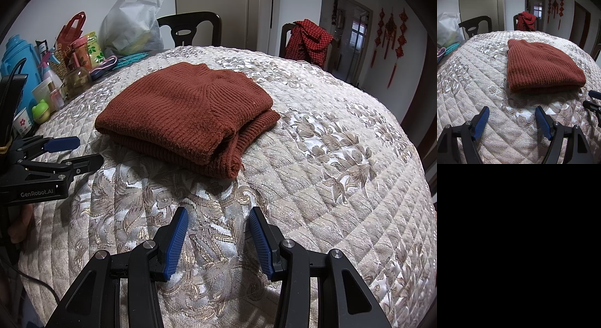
Input: What distance separates the bench at pixel 468,88 from the camera?
Output: About 14.1 cm.
Input: is the camera less than 8 cm away from the rust knit sweater at pixel 540,67
Yes or no?
Output: No.
Input: Estimate the distance that separates pixel 564,83 and pixel 563,66.
Output: Close to 4.8 cm.
Input: Looking at this photo, what's the depth of pixel 471,39?
Output: 39.5 cm.
Input: Determine whether pixel 484,40 is positioned farther from the camera than pixel 498,106. Yes or no?
Output: Yes.
Input: How far away does pixel 467,93 sit from the point where this was shot?
Output: That's 13.2 cm.
Input: Which is the more distant of pixel 563,66 and pixel 553,124?
Output: Pixel 563,66 is the more distant one.
